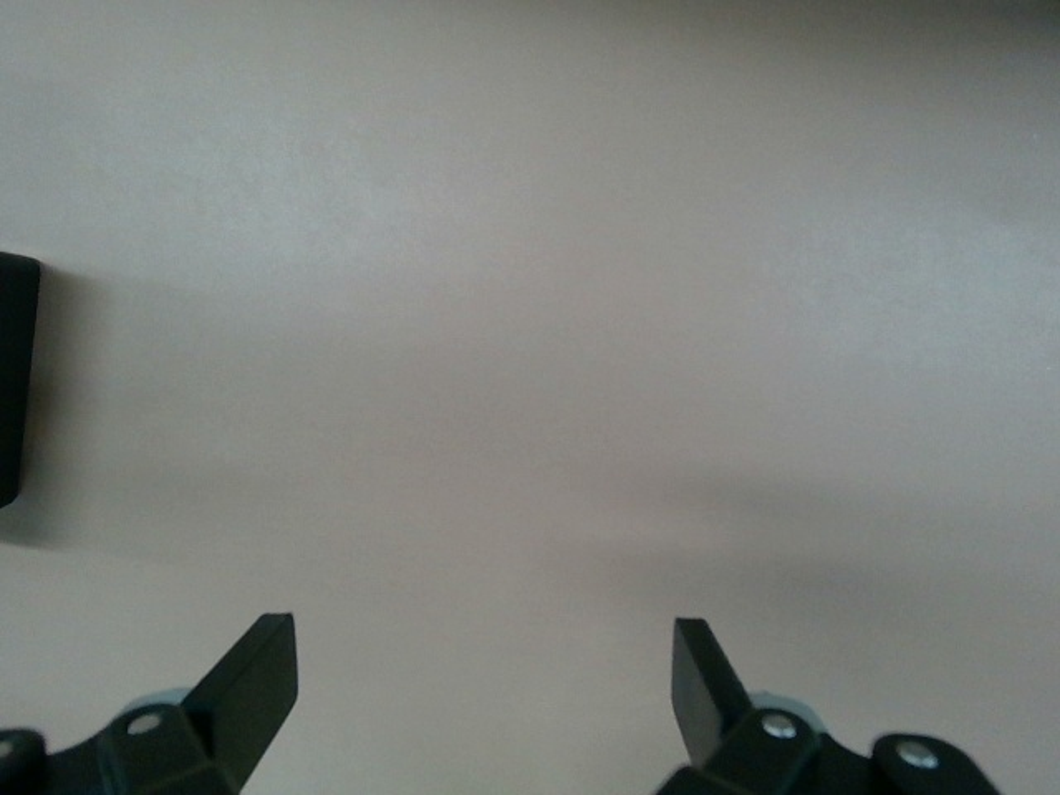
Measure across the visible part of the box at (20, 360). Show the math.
Real size ≈ 20.0 cm
Opposite edges: (20, 255), (20, 481)
Size in pixels = 481 - 255 = 226 px
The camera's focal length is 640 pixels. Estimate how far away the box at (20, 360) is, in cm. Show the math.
Distance from the camera = focal length · real size / size in pixels = 640 · 20.0 / 226 = 56.6 cm
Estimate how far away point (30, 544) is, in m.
0.576
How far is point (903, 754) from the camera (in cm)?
9.7
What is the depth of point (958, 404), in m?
0.543
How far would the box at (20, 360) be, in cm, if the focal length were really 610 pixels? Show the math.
Distance from the camera = focal length · real size / size in pixels = 610 · 20.0 / 226 = 54.0 cm
